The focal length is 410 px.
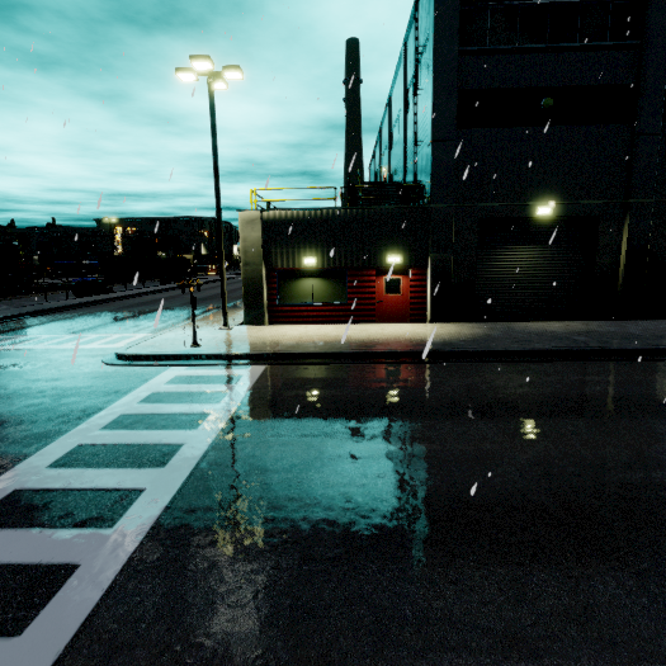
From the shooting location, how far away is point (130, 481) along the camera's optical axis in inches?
233

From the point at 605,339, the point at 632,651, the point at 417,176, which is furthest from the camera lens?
the point at 417,176

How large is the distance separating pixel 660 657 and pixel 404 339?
11.2 metres

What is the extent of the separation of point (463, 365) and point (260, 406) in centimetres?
608

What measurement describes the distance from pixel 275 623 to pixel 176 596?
1024 millimetres

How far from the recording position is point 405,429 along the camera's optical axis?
7.51 metres

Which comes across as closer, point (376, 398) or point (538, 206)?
point (376, 398)

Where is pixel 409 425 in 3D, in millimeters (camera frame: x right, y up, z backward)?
(1428, -1726, -7669)

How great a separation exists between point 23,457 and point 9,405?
3.33 m

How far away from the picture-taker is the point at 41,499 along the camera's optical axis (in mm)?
5519

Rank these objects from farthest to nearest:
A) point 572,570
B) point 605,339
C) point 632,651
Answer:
1. point 605,339
2. point 572,570
3. point 632,651

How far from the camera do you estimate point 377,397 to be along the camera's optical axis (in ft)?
30.2

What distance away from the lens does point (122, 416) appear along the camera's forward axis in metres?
8.37

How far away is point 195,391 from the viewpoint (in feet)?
32.4

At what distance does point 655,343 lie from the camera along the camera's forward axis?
42.3 feet

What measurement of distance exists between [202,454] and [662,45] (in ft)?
70.5

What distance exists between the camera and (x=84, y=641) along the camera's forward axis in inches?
136

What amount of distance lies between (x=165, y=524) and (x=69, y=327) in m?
18.6

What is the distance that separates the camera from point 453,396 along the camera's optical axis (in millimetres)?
9192

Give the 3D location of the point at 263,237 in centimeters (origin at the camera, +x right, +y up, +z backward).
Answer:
(-297, 407, -1716)

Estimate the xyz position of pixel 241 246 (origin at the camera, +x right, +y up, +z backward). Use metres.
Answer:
(-3.88, 3.69, -17.13)

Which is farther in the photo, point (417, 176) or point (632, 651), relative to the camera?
point (417, 176)

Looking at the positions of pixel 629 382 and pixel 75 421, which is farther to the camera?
pixel 629 382
